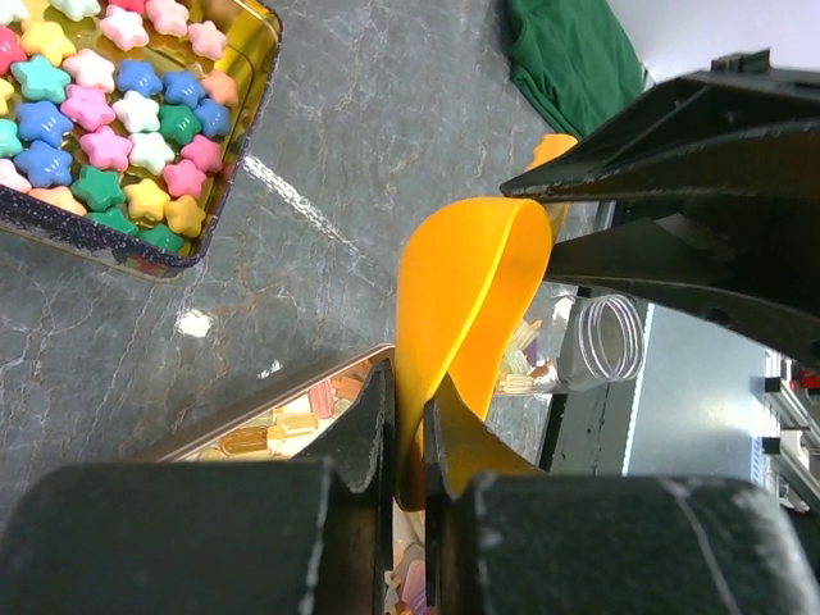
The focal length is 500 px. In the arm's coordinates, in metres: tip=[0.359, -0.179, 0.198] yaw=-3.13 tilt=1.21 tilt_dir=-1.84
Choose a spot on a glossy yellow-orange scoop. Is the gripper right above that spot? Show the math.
Glossy yellow-orange scoop: at (474, 262)
Going straight down, the gripper lands at: (226, 401)
Gap right in the picture ≈ 0.005 m
Gap up in the picture ≈ 0.029 m
Picture right, in the arm's axes = (cos(yaw), sin(yaw)) = (cos(-3.13), sin(-3.13)) = (-1.000, -0.012)
Picture up, in the arm's axes = (-sin(yaw), cos(yaw)) = (0.012, -1.000)
Move = gap right × picture right + gap up × picture up = 0.005 × (-1.000, -0.012) + 0.029 × (0.012, -1.000) = (-0.005, -0.029) m
New position = tip + move = (0.359, -0.179) + (-0.005, -0.029) = (0.354, -0.208) m
Distance to move = √((-0.005)² + (-0.029)²) = 0.029 m
Lined up (within 0.02 m)? 0.029 ≥ 0.02, so no
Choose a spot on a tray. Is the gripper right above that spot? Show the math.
Tray: at (251, 26)
Going straight down, the gripper lands at: (226, 401)
Gap right in the picture ≈ -0.015 m, after correcting for the viewing angle (in raw pixels, the point is right of the landing spot)
Gap up in the picture ≈ 0.229 m
Picture right, in the arm's axes = (cos(yaw), sin(yaw)) = (cos(-3.13), sin(-3.13)) = (-1.000, -0.012)
Picture up, in the arm's axes = (-sin(yaw), cos(yaw)) = (0.012, -1.000)
Move = gap right × picture right + gap up × picture up = -0.015 × (-1.000, -0.012) + 0.229 × (0.012, -1.000) = (0.018, -0.229) m
New position = tip + move = (0.359, -0.179) + (0.018, -0.229) = (0.377, -0.408) m
Distance to move = √(0.018² + (-0.229)²) = 0.230 m
Lined up (within 0.02 m)? 0.230 ≥ 0.02, so no
